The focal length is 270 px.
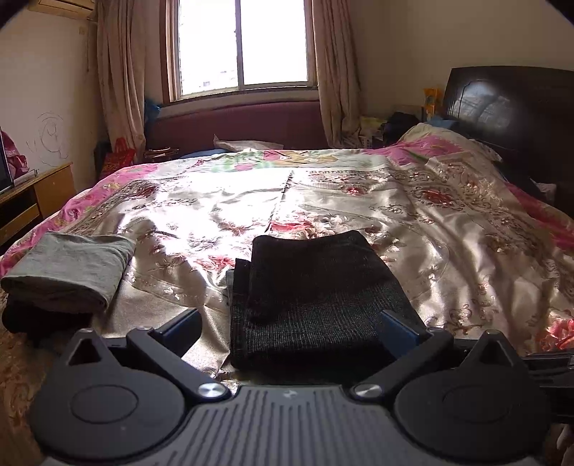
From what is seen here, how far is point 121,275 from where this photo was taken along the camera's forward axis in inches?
15.31

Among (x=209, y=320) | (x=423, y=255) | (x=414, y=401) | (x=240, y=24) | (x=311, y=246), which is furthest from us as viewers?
(x=240, y=24)

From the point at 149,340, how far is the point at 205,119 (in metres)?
2.421

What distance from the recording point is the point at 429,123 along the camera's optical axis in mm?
1294

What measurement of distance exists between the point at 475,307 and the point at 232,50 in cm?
274.1

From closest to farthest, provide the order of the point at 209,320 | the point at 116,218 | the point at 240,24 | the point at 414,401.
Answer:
1. the point at 414,401
2. the point at 209,320
3. the point at 116,218
4. the point at 240,24

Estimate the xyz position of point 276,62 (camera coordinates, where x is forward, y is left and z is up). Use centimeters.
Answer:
(211.2, 11.0, 179.1)

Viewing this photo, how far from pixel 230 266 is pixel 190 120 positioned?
85.18 inches

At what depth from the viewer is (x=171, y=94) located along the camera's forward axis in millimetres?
2073

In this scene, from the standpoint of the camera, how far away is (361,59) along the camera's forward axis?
1.906 m

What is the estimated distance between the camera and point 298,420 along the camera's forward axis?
0.050 m

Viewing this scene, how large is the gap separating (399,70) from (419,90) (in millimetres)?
353

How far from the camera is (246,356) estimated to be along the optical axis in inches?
9.37

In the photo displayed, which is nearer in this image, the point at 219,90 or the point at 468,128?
the point at 468,128

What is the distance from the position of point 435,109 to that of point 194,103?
2.016 m

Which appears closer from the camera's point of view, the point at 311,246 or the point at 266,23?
the point at 311,246

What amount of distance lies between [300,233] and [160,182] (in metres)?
0.642

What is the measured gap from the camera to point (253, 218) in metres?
0.608

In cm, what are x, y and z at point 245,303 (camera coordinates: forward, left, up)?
(30.3, 4.8, -6.2)

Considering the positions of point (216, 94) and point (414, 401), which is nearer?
point (414, 401)

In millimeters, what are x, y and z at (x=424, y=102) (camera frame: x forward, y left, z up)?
(1606, -1036, 1112)

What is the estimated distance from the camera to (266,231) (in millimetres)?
555

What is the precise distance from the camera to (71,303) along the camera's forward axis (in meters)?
0.286
